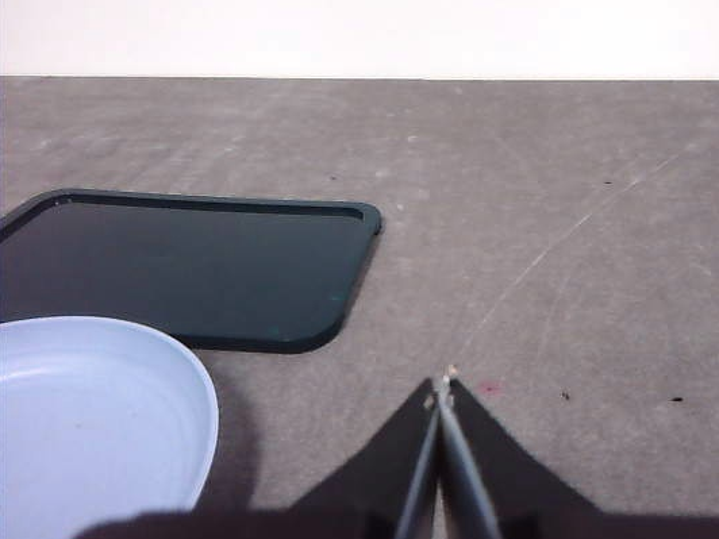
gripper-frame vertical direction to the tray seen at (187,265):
down
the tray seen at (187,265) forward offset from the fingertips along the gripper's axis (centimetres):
26
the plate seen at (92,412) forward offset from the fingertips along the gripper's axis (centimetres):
14
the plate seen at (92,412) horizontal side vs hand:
left
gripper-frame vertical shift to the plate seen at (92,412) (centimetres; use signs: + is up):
-9
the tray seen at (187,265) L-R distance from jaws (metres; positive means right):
-0.16
